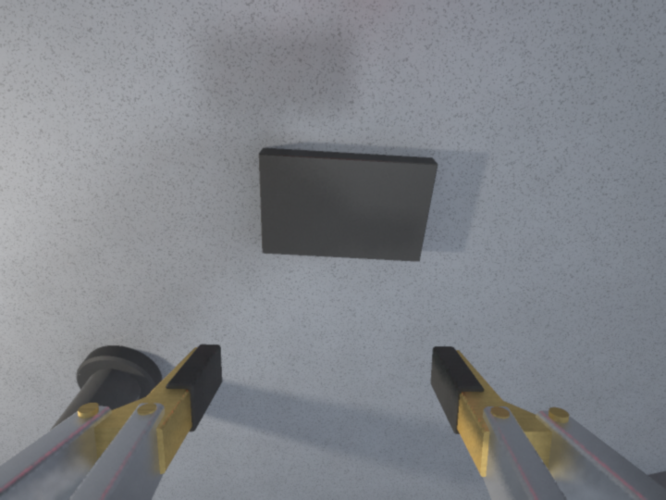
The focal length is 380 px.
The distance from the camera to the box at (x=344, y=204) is 32.4 cm.
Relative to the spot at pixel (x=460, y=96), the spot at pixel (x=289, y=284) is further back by 8.6 cm.
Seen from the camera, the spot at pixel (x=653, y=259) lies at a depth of 37.2 cm.
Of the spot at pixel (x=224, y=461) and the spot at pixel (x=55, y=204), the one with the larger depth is the spot at pixel (x=224, y=461).
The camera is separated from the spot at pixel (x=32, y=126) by 31.7 cm.
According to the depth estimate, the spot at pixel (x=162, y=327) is 41.8 cm from the camera.
